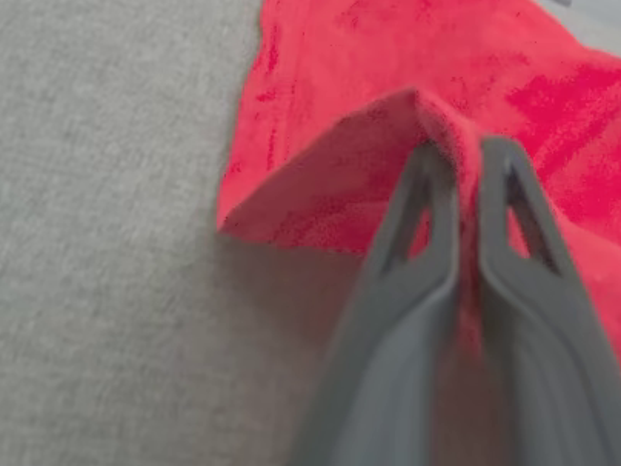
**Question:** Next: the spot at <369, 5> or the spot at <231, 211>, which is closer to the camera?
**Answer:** The spot at <231, 211>

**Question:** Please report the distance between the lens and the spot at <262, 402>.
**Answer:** Approximately 18.4 cm

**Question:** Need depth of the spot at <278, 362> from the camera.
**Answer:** Approximately 19.1 cm

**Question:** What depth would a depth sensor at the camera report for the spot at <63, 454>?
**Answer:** Approximately 16.7 cm

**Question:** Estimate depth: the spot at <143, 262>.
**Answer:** Approximately 19.5 cm

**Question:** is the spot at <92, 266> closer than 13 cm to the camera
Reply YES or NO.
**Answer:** NO

